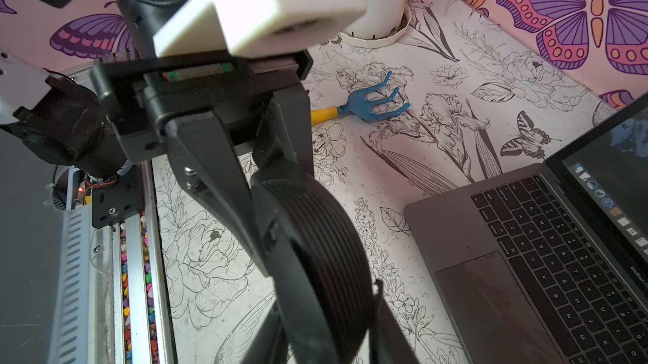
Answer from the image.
side shift to align with the blue rake at x=368, y=103: right by 7 cm
approach-axis distance from the jaw tips to the blue rake at x=368, y=103: 38 cm
